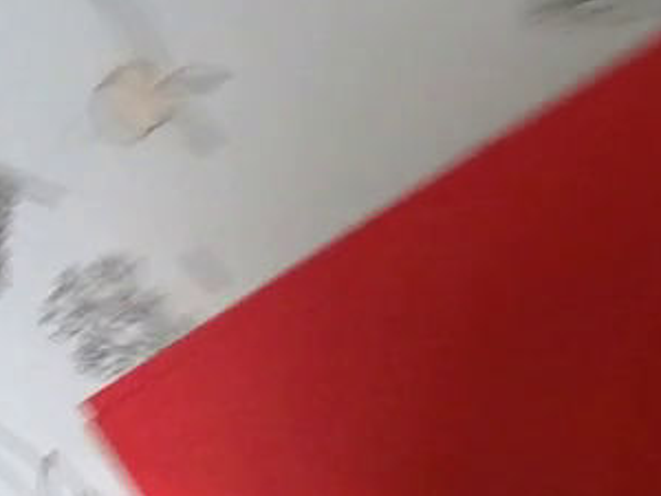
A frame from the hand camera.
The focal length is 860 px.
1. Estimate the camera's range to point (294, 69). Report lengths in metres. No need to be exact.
0.10 metres
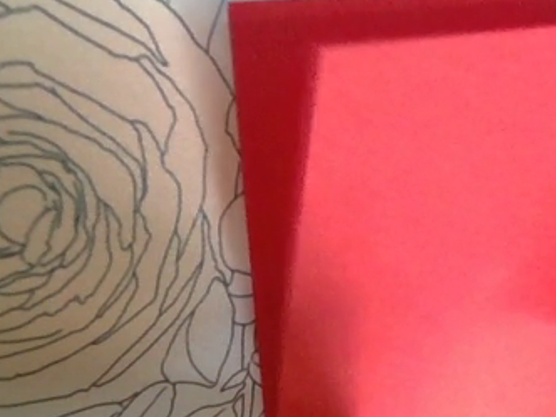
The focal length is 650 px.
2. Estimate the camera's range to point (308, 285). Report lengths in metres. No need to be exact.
0.07 metres
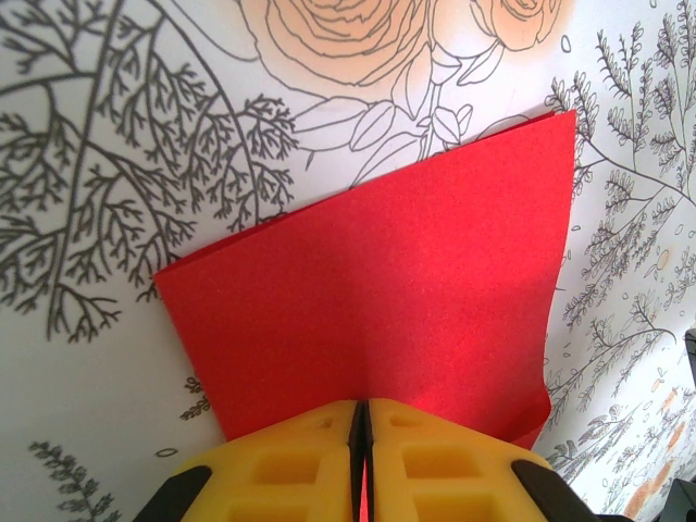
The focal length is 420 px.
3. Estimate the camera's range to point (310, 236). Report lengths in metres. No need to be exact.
0.07 metres
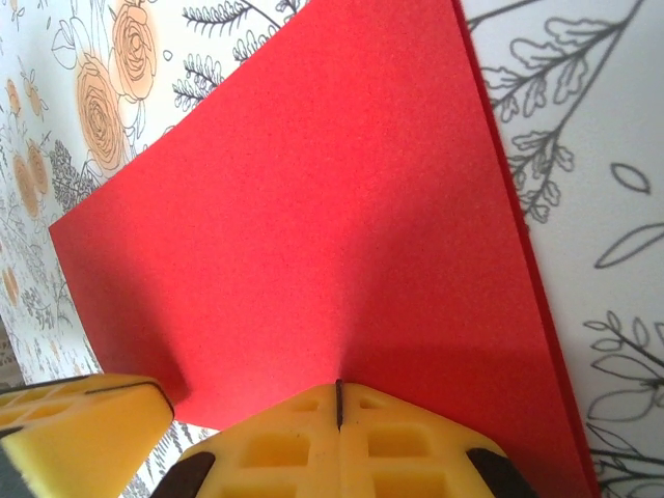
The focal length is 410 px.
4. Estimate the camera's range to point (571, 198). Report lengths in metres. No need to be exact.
0.05 metres
